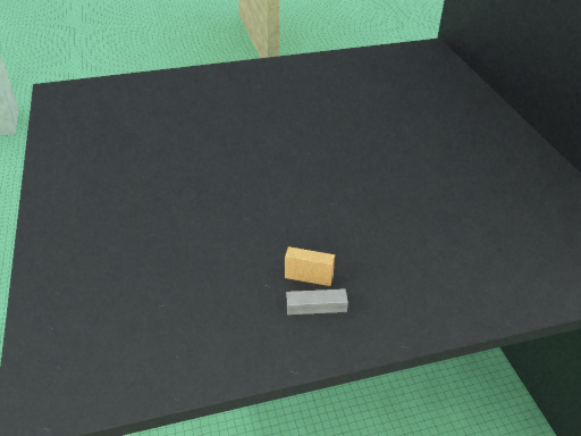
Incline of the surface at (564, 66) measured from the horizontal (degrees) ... 90
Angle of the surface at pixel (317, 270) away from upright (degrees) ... 0
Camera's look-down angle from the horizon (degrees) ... 42
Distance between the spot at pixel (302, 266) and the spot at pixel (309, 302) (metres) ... 0.07
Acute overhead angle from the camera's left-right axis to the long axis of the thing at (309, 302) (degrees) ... 4
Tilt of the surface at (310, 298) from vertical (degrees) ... 88
